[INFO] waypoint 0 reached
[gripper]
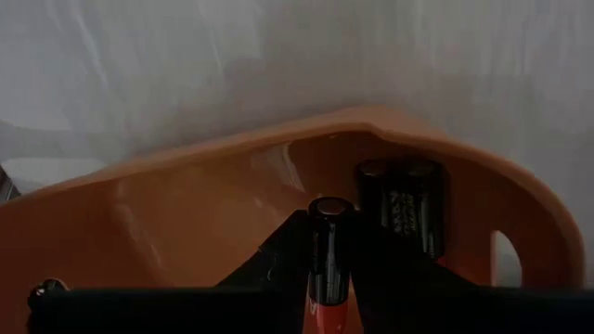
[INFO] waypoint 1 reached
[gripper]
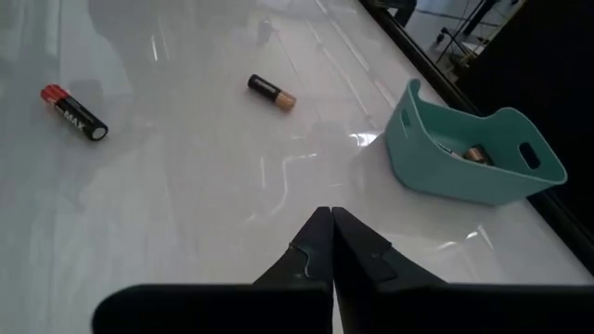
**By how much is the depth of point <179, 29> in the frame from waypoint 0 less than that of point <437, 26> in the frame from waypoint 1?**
3041 mm

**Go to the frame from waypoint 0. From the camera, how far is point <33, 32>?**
approx. 111 mm

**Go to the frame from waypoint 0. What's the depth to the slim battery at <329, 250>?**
approx. 88 mm

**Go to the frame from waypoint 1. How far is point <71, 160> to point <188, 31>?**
approx. 191 mm

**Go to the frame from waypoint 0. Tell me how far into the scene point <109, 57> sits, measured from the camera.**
approx. 110 mm

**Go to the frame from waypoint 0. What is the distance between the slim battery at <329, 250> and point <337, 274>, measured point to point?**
approx. 9 mm

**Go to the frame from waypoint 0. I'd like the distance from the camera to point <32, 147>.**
approx. 137 mm

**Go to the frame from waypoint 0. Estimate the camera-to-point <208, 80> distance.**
approx. 107 mm

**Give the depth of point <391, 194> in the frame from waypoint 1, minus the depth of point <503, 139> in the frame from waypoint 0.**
174 mm

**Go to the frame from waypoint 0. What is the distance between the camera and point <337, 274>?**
approx. 90 mm

